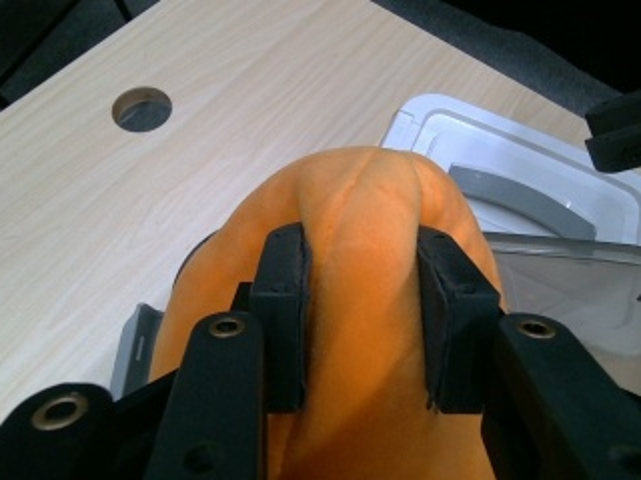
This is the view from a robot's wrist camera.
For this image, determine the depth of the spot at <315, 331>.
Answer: About 8.8 centimeters from the camera.
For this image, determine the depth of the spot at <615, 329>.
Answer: About 23.2 centimeters from the camera.
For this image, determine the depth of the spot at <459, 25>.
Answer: About 117.0 centimeters from the camera.
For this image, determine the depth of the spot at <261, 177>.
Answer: About 35.1 centimeters from the camera.
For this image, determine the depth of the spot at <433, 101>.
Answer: About 38.6 centimeters from the camera.
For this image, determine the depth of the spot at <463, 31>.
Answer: About 116.1 centimeters from the camera.
